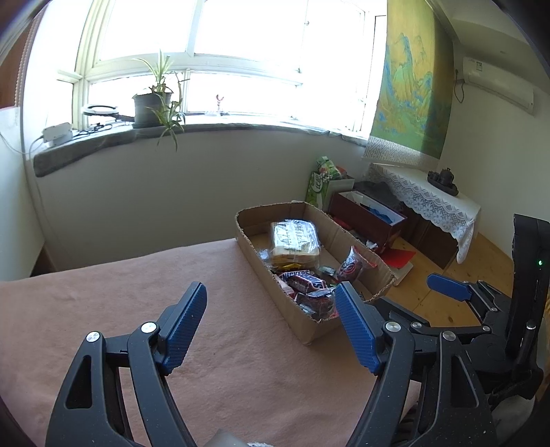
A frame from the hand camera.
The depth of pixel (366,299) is 0.303 meters.
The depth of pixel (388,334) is 0.068 meters.
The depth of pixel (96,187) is 0.503 meters.
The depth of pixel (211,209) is 0.781 meters.
